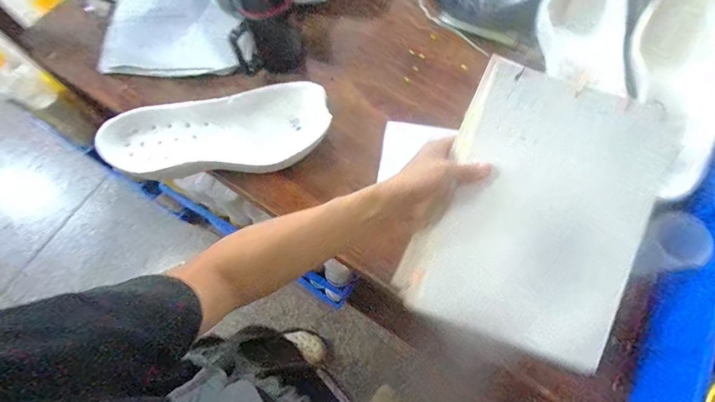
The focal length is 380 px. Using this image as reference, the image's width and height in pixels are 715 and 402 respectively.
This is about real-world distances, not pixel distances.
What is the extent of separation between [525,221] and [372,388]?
1.032 meters

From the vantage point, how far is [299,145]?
20.92 inches

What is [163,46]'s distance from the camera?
2.000ft

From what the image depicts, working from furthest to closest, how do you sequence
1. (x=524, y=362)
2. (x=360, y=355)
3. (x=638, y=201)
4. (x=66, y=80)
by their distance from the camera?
1. (x=360, y=355)
2. (x=524, y=362)
3. (x=66, y=80)
4. (x=638, y=201)

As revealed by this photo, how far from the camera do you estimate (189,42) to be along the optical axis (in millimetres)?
628

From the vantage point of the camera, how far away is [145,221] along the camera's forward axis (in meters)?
1.419

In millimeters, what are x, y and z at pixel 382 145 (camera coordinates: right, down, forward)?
(37, -79, 550)

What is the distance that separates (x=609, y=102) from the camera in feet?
1.387

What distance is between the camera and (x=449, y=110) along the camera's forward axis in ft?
1.923

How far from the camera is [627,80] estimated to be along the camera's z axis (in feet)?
1.734

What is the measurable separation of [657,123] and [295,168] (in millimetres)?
432

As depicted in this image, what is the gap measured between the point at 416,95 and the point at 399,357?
99.0 centimetres

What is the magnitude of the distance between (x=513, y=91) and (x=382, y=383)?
1.117 metres

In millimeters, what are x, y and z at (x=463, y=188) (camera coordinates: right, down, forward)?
(121, -14, 433)

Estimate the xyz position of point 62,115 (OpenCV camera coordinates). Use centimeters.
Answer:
(-61.1, -17.8, 80.0)

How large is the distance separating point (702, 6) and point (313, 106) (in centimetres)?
52.2

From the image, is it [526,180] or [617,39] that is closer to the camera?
[526,180]

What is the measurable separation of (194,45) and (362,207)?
1.459ft

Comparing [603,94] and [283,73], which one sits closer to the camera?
[603,94]

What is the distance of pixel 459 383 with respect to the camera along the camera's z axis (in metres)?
1.192

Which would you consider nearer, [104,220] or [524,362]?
[524,362]

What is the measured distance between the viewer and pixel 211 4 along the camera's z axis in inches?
23.91

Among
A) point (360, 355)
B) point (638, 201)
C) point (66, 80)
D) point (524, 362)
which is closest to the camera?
point (638, 201)
